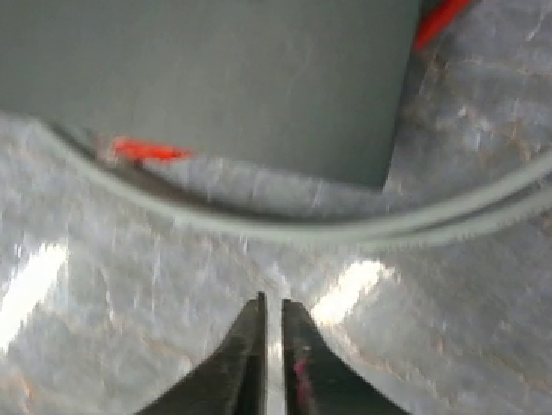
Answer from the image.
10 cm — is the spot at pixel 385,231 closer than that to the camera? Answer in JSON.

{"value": false}

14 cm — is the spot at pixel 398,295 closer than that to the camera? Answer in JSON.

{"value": false}

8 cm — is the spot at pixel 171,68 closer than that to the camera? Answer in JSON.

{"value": false}

